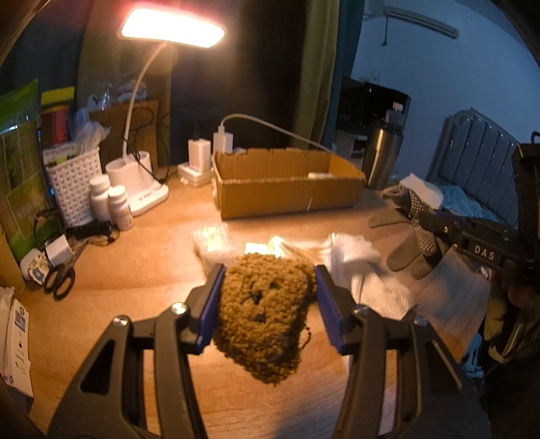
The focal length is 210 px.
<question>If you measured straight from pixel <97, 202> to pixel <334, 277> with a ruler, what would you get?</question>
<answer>33.5 centimeters</answer>
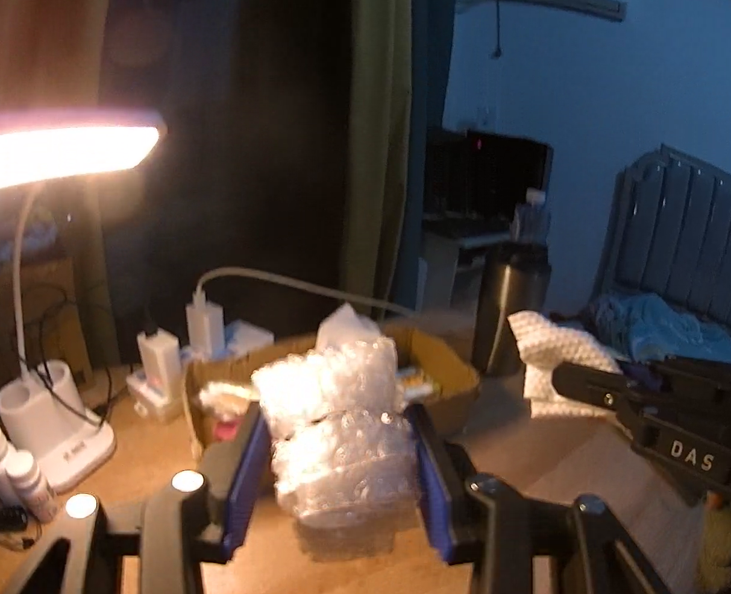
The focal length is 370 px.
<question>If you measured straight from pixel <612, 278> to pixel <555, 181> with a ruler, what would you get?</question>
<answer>62.9 centimeters</answer>
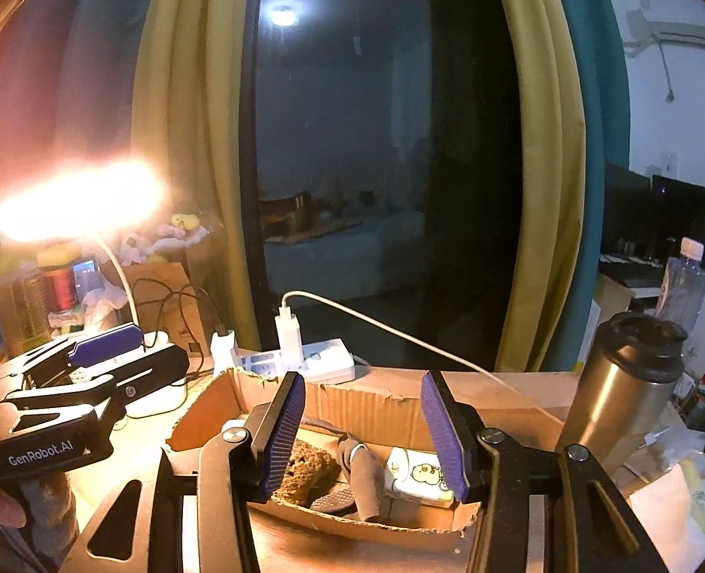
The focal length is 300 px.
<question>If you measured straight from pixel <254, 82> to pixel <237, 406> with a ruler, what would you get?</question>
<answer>69.1 centimeters</answer>
